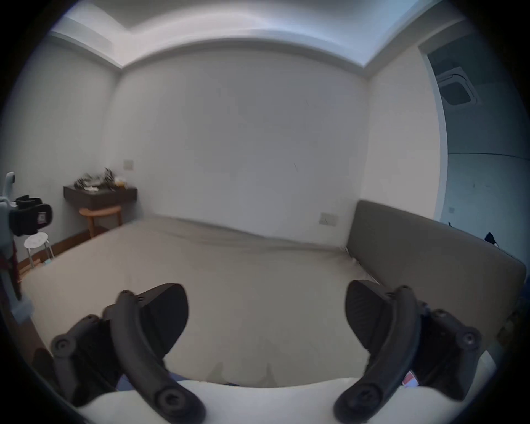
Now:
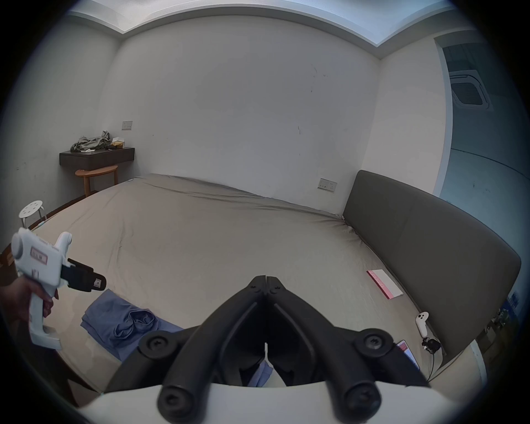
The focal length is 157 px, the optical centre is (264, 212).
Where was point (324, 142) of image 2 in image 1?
[321, 176]
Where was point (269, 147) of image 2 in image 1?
[267, 187]
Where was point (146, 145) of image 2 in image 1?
[148, 186]
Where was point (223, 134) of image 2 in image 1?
[222, 177]
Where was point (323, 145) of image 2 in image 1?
[320, 180]
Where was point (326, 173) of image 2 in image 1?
[326, 208]
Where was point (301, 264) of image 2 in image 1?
[304, 308]
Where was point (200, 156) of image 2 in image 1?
[201, 199]
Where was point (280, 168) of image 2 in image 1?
[280, 207]
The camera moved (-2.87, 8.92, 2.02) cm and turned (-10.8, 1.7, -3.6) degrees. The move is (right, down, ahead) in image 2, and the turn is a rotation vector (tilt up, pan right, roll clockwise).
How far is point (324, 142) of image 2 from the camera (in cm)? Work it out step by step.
Match in image 1: (321, 176)
Lens distortion: too large to triangulate
Depth ≈ 122.2 cm
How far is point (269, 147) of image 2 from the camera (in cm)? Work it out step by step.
Match in image 1: (267, 187)
Lens distortion: small
Without the rotation = (267, 187) rotated by (10.8, -1.7, 3.6) degrees = (265, 155)
Disparity in y = 155 - 147 = 8 px, too small to triangulate
Depth ≈ 125.1 cm
